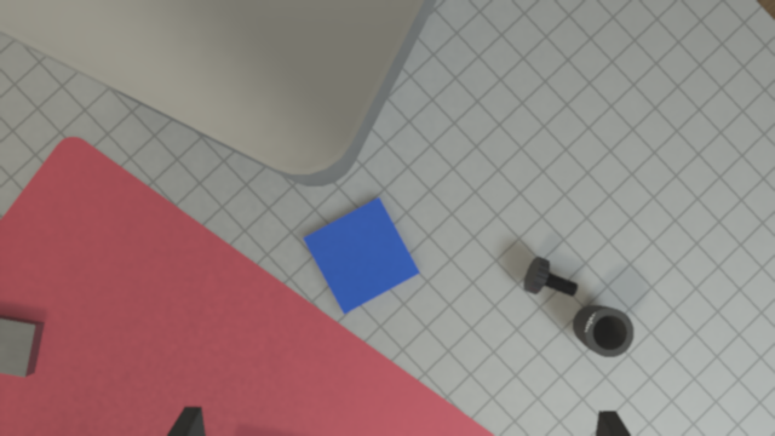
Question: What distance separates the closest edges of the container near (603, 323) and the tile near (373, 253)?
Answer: 10.6 cm

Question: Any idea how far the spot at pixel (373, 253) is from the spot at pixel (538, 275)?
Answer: 10.5 cm

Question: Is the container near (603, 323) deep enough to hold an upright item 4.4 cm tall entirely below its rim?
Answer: Nope

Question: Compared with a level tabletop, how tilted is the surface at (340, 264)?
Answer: 0 degrees

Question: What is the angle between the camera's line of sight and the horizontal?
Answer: 88 degrees

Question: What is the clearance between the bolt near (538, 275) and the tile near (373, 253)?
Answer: 6.8 cm

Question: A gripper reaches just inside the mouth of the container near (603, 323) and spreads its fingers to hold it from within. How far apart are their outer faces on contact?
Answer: 2.1 cm

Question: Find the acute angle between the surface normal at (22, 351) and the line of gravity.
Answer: 1 degree

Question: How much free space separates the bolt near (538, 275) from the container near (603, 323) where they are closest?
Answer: 1.2 cm

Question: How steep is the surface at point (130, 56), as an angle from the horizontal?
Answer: 0 degrees

